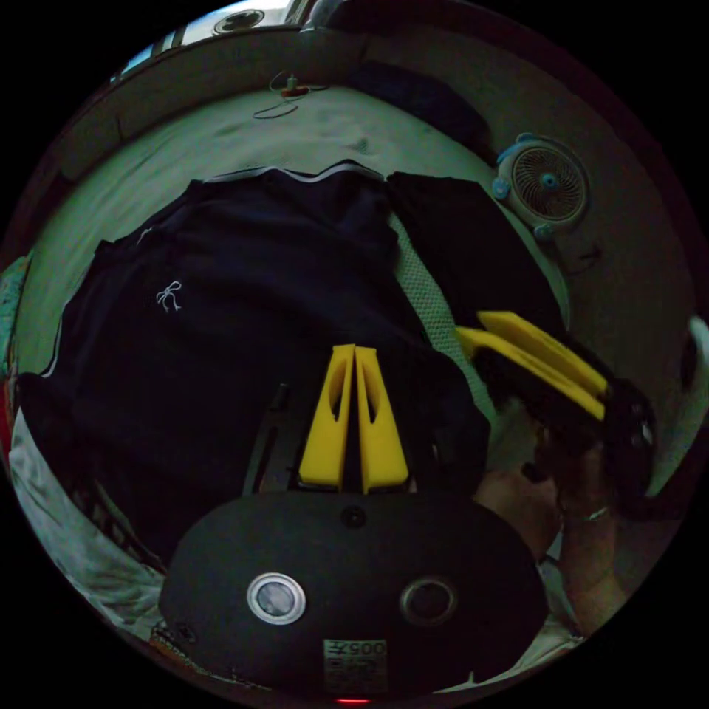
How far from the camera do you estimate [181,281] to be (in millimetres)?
249

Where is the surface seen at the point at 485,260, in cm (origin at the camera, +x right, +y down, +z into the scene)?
(28.6, -22.0, 37.6)

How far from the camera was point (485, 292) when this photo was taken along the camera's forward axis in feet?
1.176

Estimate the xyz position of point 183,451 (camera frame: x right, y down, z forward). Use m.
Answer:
(-0.241, 0.127, 0.211)

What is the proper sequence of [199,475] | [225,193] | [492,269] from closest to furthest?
[199,475] < [225,193] < [492,269]

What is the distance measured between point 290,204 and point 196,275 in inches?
8.33

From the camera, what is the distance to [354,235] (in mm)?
314

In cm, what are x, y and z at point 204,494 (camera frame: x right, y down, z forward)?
(-21.7, 19.2, 21.1)

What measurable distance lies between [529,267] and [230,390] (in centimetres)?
74.4

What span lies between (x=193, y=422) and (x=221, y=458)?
64 mm

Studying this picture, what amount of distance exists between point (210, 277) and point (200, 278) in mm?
19

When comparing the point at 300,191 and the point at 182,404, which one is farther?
the point at 300,191

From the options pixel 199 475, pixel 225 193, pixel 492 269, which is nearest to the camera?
pixel 199 475

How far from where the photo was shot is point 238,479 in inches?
9.30

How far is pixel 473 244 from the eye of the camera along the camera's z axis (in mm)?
375

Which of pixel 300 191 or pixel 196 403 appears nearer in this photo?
pixel 196 403

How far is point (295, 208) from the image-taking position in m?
0.311

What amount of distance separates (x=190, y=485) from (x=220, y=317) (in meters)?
0.247

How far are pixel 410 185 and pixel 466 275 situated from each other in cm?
23.9

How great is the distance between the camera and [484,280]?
0.363 meters

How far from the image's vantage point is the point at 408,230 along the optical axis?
364 millimetres

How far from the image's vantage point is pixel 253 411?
0.256 meters
